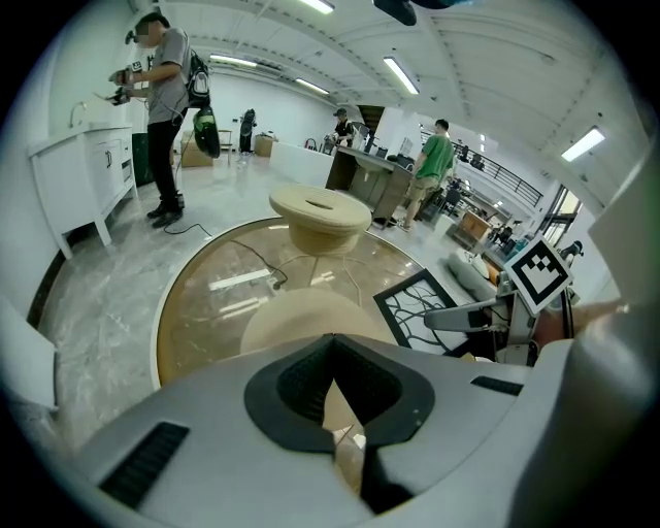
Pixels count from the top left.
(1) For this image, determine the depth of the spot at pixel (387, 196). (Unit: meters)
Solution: ~1.440 m
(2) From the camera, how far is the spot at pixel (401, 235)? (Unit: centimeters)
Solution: ~200.4 cm
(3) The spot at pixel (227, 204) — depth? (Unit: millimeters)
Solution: ~1298 mm
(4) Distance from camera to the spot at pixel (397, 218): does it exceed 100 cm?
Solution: yes
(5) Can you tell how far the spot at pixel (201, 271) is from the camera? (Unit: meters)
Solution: ~0.232 m
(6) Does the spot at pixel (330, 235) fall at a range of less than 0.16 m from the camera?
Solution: no
